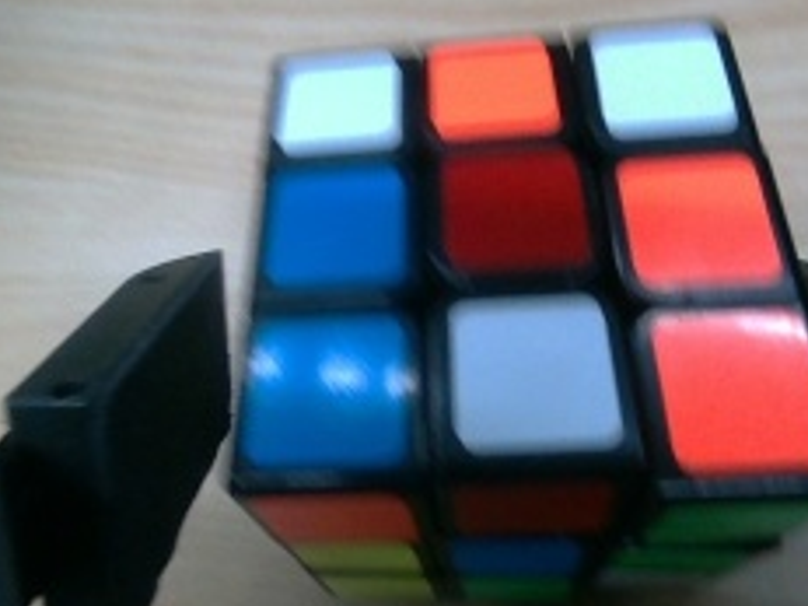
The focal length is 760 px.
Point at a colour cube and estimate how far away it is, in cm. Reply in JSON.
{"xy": [540, 418], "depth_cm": 7.3}
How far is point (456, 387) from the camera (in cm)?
6.8
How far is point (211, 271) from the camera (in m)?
0.089
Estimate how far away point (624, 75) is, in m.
0.098
